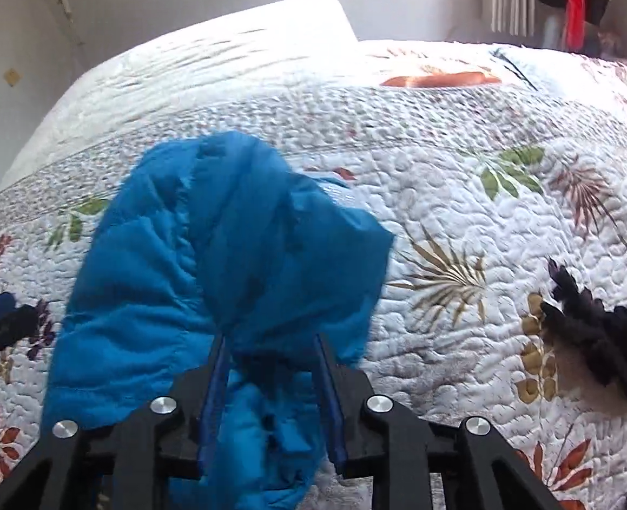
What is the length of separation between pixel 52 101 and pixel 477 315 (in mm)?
1974

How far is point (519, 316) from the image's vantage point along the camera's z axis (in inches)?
8.94

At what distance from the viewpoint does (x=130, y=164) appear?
432mm

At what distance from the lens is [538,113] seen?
356mm

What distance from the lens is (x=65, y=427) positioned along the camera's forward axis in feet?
0.178

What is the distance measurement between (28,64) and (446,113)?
72.63 inches

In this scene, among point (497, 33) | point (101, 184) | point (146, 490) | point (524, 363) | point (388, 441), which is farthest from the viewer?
point (497, 33)

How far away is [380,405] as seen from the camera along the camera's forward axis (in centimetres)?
7.6

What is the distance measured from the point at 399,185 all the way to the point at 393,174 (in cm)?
1.8

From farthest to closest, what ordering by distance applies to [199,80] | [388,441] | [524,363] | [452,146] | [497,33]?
[497,33], [199,80], [452,146], [524,363], [388,441]

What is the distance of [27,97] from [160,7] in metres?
0.817

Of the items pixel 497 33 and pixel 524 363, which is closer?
pixel 524 363

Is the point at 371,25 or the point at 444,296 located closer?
the point at 444,296

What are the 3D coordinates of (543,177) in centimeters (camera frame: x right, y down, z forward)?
(27.6, -8.9, 31.6)

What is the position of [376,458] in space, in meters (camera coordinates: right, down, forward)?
(0.016, 0.046, 0.065)

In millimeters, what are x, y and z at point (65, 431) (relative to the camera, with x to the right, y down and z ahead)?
(-56, 42, 53)

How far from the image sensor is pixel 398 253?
282 millimetres

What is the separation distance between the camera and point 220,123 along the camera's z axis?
437 mm

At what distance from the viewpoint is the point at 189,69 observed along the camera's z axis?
24.11 inches

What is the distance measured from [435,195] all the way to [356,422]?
0.887 ft

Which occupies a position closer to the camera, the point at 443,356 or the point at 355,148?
the point at 443,356

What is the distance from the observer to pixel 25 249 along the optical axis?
0.391 meters

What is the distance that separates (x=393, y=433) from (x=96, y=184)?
528 mm
